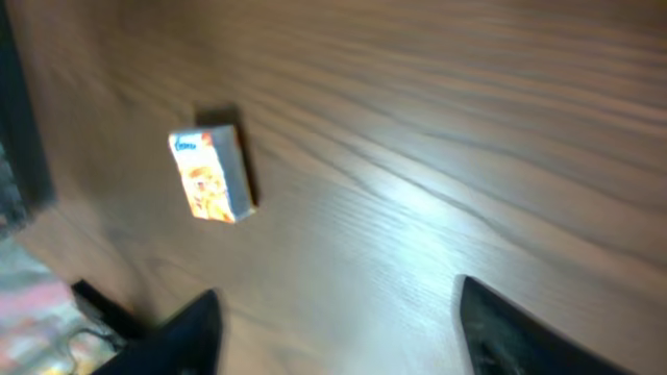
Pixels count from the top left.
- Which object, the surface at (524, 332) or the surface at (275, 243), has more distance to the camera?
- the surface at (275, 243)
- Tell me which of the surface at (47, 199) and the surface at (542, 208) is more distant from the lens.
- the surface at (47, 199)
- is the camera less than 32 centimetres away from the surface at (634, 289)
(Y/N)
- Y
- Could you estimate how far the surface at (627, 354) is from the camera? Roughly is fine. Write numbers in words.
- eighteen centimetres
